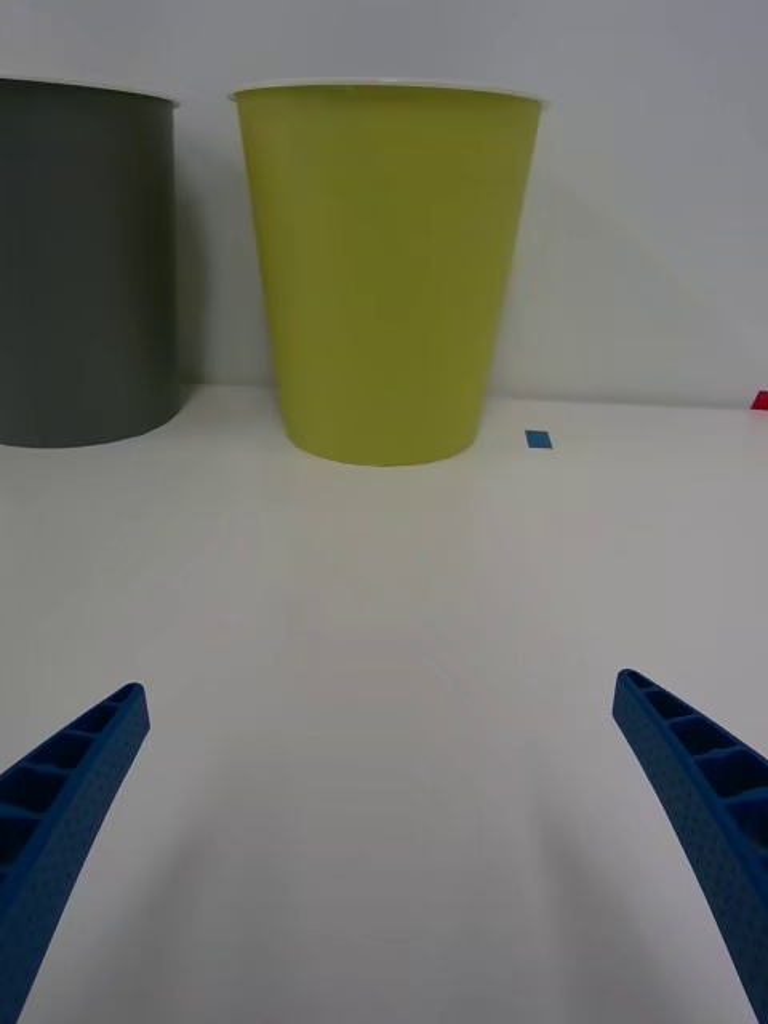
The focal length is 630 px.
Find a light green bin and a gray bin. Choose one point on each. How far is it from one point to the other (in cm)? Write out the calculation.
Light green bin: at (386, 274), depth ≈ 37.9 cm
Gray bin: at (80, 264), depth ≈ 41.4 cm
Offset in the image plane ≈ 20.4 cm
Depth offset = 41.4 - 37.9 = 3.5 cm
Total distance = sqrt(offset in the image plane^2 + depth offset^2) = sqrt(20.4^2 + 3.5^2) = 20.7 cm
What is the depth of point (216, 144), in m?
0.51
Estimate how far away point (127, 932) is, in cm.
17.3
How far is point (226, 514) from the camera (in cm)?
38.2
